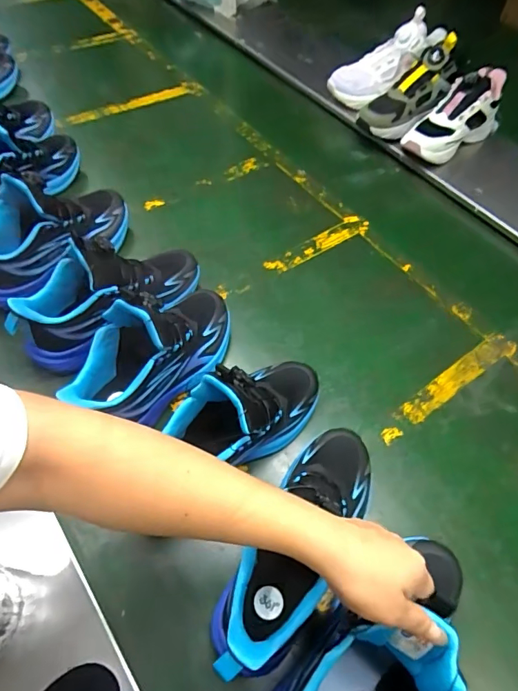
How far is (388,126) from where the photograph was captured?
872 mm

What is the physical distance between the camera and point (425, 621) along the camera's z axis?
31.2 cm

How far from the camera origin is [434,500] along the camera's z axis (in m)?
0.520

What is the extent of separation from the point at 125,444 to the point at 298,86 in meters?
0.953

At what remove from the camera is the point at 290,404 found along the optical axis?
50.6 centimetres

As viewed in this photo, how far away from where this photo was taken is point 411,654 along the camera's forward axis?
0.335 meters

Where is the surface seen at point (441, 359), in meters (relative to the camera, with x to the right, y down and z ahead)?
(0.257, 0.020, 0.622)

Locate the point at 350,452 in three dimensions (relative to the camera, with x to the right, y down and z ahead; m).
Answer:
(0.101, 0.117, 0.487)

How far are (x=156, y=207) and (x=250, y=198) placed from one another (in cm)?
16.4

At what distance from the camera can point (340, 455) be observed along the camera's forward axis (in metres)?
0.483

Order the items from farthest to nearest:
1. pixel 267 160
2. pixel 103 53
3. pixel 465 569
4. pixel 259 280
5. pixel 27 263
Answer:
pixel 103 53
pixel 267 160
pixel 259 280
pixel 27 263
pixel 465 569

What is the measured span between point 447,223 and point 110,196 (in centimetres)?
58.8

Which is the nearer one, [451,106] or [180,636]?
[180,636]

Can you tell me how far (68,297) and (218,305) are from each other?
190mm

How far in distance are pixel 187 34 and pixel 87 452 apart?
1.333 m

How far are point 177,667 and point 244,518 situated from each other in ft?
0.829

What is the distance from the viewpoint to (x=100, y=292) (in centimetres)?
51.9

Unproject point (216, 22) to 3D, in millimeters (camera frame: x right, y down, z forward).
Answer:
(-111, -856, 1177)

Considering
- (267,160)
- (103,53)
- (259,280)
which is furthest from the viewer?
(103,53)

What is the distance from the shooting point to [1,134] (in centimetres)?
66.1

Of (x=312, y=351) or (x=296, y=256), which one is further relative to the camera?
(x=296, y=256)

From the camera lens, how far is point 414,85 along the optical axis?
862 mm
